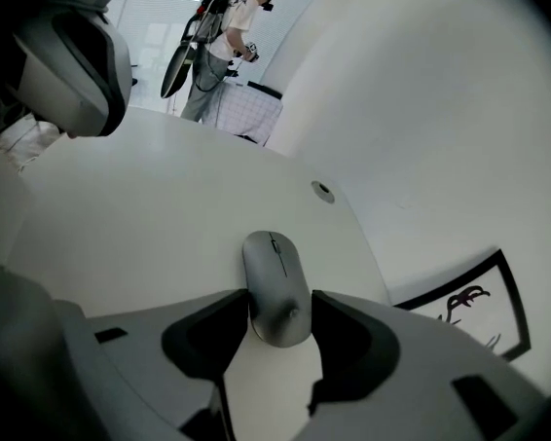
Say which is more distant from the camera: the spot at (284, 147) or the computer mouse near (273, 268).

the spot at (284, 147)

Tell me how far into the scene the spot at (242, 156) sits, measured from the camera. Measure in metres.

0.254 m

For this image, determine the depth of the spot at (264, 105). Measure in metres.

1.144 m

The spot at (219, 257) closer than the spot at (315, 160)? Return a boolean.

true

